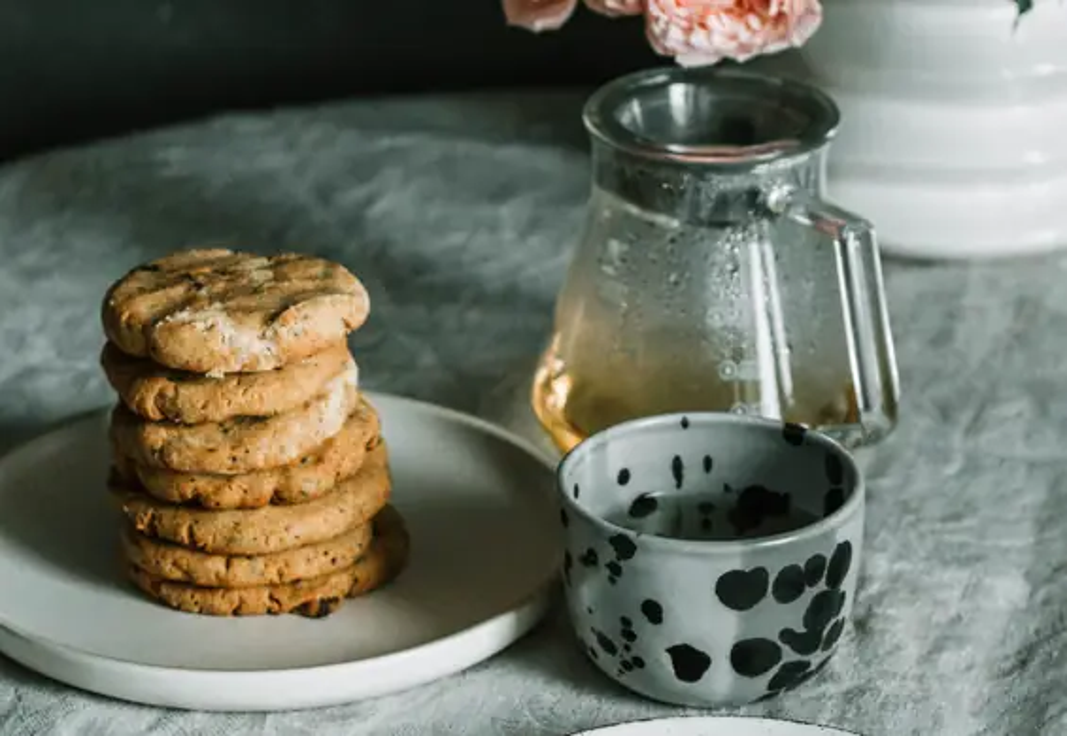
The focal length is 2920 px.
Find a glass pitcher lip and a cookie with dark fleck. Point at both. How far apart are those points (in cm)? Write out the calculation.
Glass pitcher lip: at (712, 151), depth ≈ 87.7 cm
Cookie with dark fleck: at (299, 591), depth ≈ 83.3 cm
Difference in the image plane ≈ 17.7 cm
Depth difference = 87.7 − 83.3 = 4.4 cm
Distance = √(difference in the image plane² + depth difference²) = √(17.7² + 4.4²) = 18.2 cm
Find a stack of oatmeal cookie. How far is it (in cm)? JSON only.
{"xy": [246, 434], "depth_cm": 81.2}
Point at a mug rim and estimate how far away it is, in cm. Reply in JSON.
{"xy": [714, 544], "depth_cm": 77.7}
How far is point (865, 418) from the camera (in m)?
0.91
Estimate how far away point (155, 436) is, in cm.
81.4
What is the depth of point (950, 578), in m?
0.88
